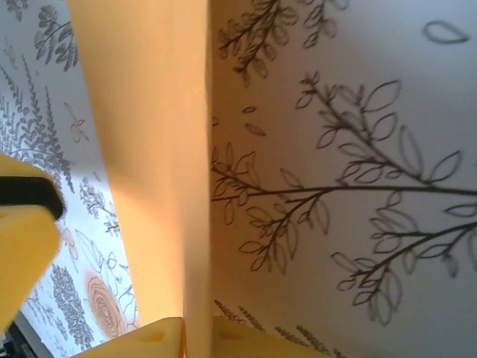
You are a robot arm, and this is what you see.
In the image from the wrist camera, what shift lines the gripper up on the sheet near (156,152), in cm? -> 1.0 centimeters to the left and 3.5 centimeters up to line up with the sheet near (156,152).
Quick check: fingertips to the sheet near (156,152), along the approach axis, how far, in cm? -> Around 3.7 centimeters forward.
